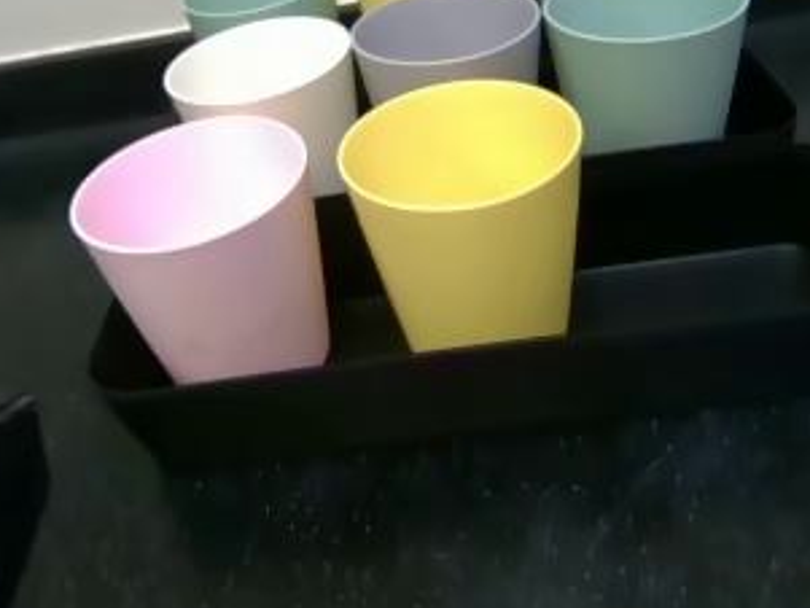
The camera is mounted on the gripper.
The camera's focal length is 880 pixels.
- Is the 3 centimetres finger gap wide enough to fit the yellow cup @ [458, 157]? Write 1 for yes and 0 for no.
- 0
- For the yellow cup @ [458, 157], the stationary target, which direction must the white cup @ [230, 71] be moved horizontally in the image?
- right
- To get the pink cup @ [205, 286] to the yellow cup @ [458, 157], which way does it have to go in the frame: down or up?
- up
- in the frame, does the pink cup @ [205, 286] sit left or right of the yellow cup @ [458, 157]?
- left
